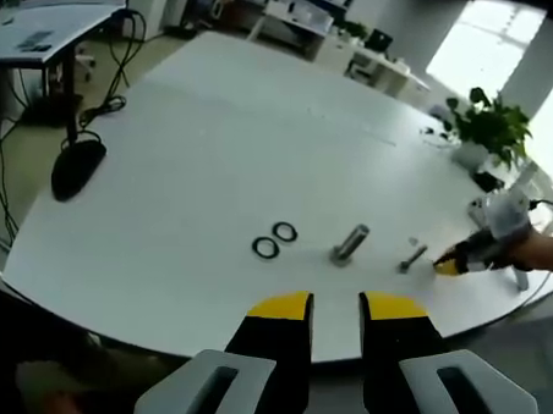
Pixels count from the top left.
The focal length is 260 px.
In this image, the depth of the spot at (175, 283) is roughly 266 millimetres.
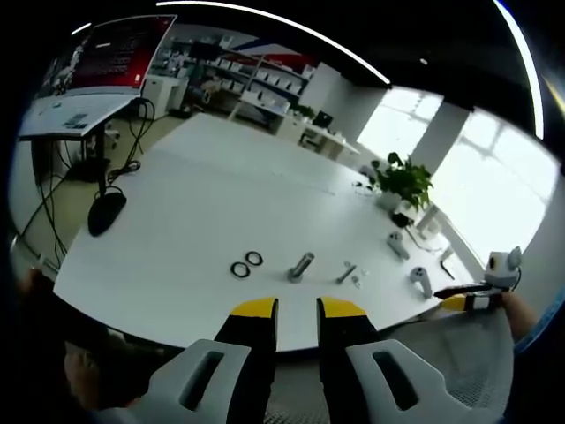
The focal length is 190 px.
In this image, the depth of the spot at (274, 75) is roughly 4053 millimetres.
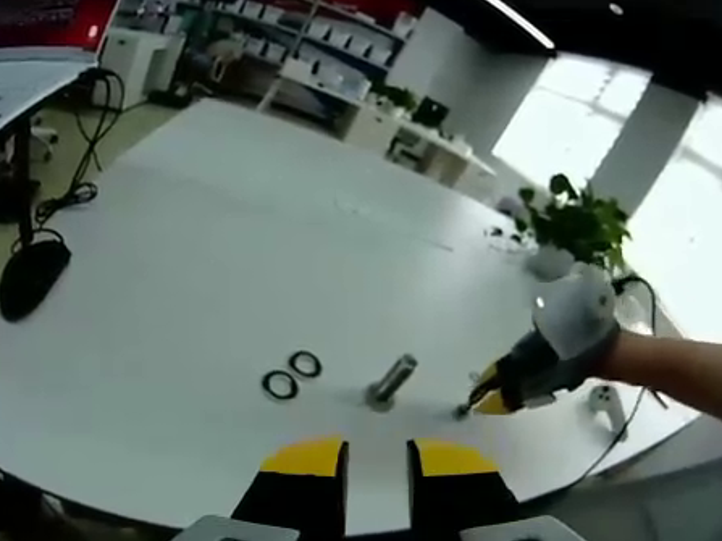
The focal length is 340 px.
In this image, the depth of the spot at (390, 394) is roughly 337 millimetres.
